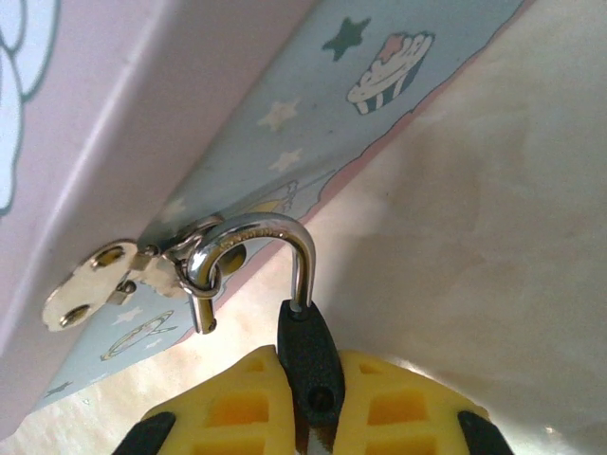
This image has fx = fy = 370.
Prompt: Guess how far the padlock near (305, 351) is from the lens. Use meters. Answer in a sentence.
Response: I'd estimate 0.081 metres.

Prompt: Give me the depth of the surface at (376, 199). Use meters. Answer in a sentence.
Response: The camera is 0.098 metres from the surface at (376, 199).

Prompt: distance between the padlock near (305, 351) and the surface at (283, 343) (meters)? Answer in a sentence.
Response: It's about 0.006 metres.

Prompt: What distance is the surface at (239, 210) from the camera at (meters)? Tell me briefly.
Response: Around 0.078 metres.

